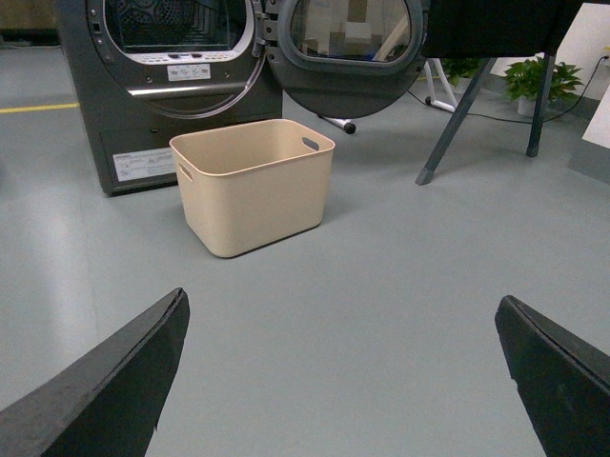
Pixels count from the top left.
[INFO] more distant: the spot at (112, 417) or the spot at (513, 346): the spot at (513, 346)
[INFO] depth separation the spot at (518, 383) to the spot at (120, 95): 946 millimeters
[INFO] depth reading for the spot at (571, 438): 75 millimeters
[INFO] distance camera to the spot at (598, 370): 71 millimeters
[INFO] the spot at (250, 56) distance from viewpoint: 1158 millimeters
[INFO] real distance the spot at (513, 346) to the spot at (518, 383): 10 millimeters
[INFO] range the spot at (120, 95) to the spot at (112, 417): 1156 millimeters
